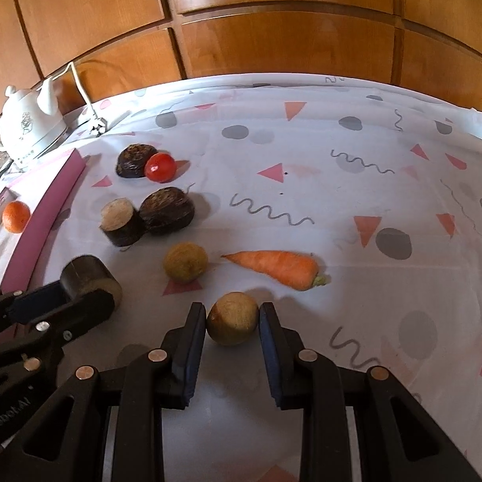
The red tomato at (161, 167) is at a depth of 21 cm.
Measured across, the brown round fruit at (233, 317) comes to 3 cm.
From where the picture was taken, the brown round fruit at (233, 317) is about 11 cm away.
